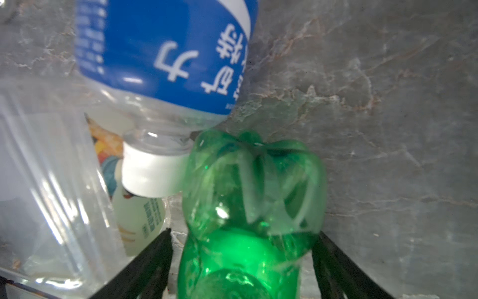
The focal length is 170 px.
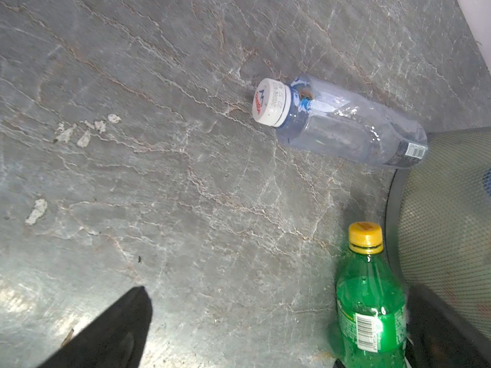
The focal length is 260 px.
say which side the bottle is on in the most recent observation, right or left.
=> right
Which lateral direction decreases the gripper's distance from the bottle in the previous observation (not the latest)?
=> left
